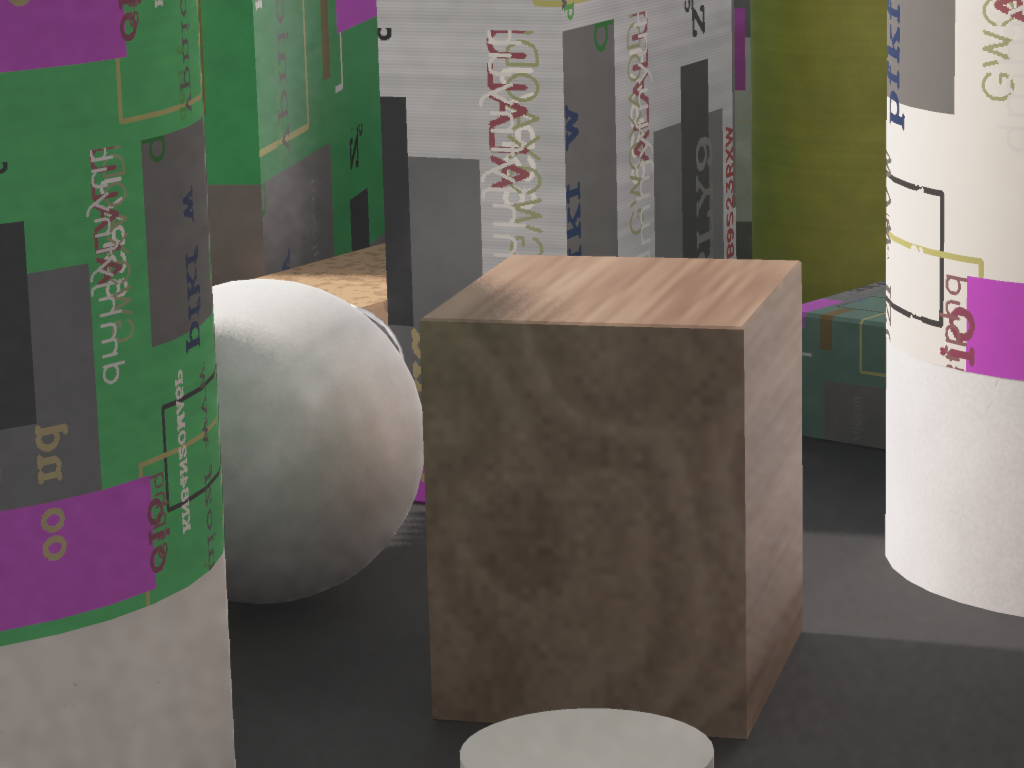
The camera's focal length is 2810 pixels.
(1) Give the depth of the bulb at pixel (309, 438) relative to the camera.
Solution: 18 inches.
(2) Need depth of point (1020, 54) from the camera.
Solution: 18 inches.
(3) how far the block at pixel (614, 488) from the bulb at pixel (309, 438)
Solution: 3 inches.
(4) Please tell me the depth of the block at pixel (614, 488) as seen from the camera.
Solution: 16 inches.
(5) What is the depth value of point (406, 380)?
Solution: 19 inches.
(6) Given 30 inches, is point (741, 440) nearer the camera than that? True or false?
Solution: True.
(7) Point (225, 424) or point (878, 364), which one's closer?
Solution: Point (225, 424).
